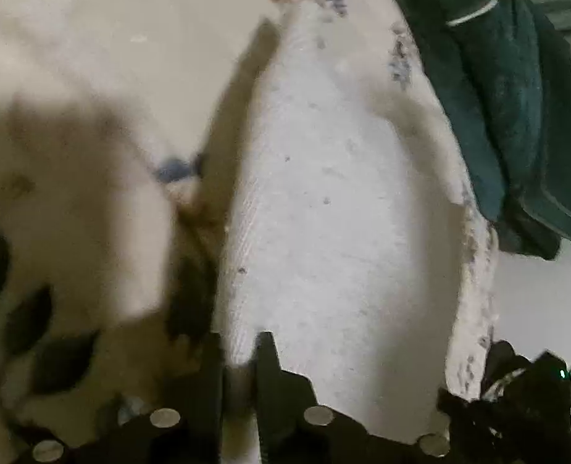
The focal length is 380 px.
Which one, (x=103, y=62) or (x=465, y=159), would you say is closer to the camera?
(x=103, y=62)

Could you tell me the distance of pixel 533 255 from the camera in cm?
95.9

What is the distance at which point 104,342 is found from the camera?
0.116 meters

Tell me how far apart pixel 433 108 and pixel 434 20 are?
14.6 cm

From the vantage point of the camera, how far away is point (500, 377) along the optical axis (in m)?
0.693

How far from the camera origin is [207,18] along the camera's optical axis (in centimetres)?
17.4

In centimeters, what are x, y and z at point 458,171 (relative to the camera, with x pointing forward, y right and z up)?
(58.7, 29.3, 10.2)

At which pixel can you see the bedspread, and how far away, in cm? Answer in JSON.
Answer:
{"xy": [44, 29], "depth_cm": 9.9}

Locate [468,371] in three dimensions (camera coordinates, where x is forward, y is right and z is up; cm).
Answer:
(58.7, 33.2, -23.9)

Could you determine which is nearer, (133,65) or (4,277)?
(4,277)

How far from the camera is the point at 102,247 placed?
12.1 centimetres

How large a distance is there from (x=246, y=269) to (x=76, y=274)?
6.1 cm

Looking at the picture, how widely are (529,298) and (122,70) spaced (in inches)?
44.70

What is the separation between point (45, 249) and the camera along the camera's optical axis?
0.103m

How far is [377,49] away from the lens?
1.181 ft

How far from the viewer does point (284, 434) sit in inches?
2.99

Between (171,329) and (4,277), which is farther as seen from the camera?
(171,329)

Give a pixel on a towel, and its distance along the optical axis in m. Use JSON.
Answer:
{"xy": [494, 85], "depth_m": 0.553}

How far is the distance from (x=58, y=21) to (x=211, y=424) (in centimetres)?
13.9

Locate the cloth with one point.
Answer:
[328, 221]
